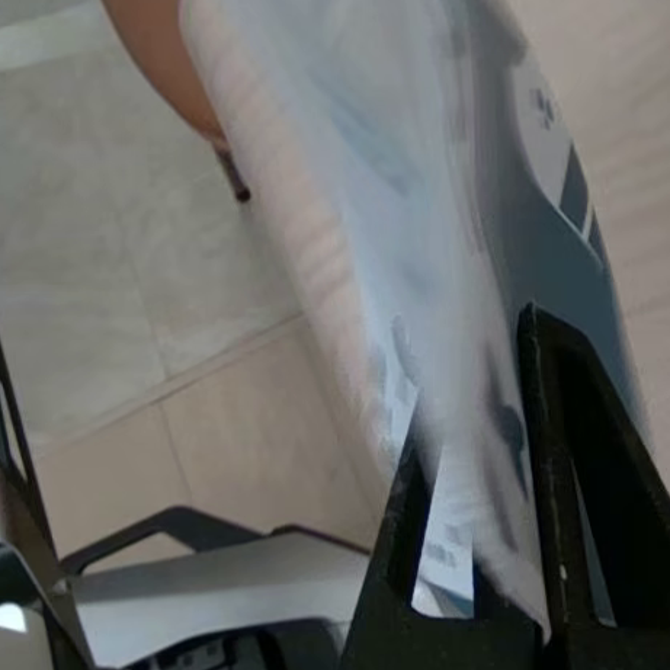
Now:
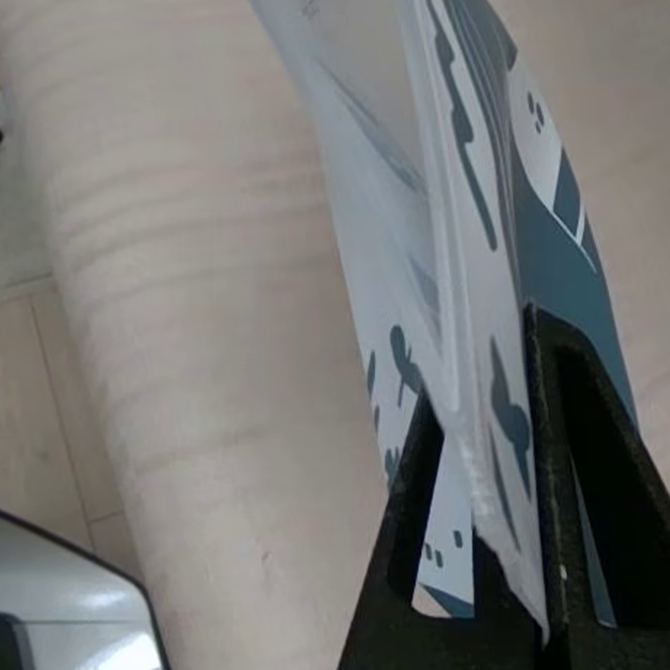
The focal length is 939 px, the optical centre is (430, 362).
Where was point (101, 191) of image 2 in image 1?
[328, 230]
